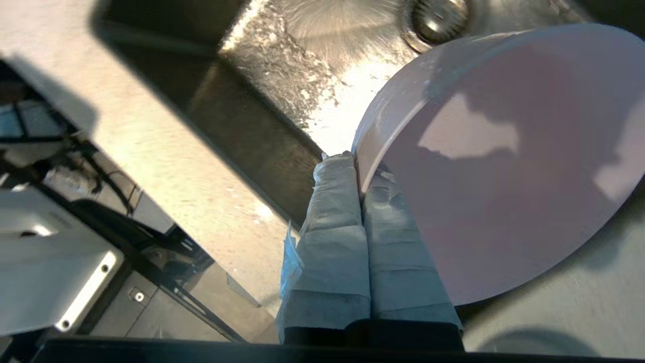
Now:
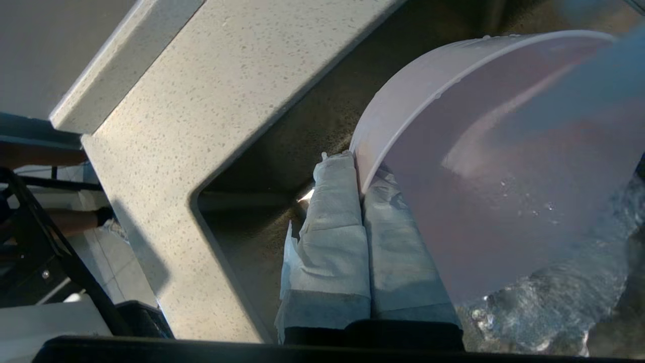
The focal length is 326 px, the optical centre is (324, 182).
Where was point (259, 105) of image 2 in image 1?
out of view
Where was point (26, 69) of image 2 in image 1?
out of view
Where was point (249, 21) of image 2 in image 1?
out of view
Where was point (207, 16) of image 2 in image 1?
out of view
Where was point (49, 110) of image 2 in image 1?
out of view
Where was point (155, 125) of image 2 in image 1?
out of view
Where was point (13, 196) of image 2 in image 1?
out of view
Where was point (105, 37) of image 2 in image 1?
out of view
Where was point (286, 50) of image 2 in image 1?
out of view
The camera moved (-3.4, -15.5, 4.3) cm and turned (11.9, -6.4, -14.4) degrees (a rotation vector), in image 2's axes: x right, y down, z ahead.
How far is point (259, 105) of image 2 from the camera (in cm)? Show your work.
Match in image 1: out of view, so can't triangulate
Depth ~ 32.5 cm
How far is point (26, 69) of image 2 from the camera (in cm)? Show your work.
Match in image 1: out of view, so can't triangulate
Depth ~ 32.1 cm
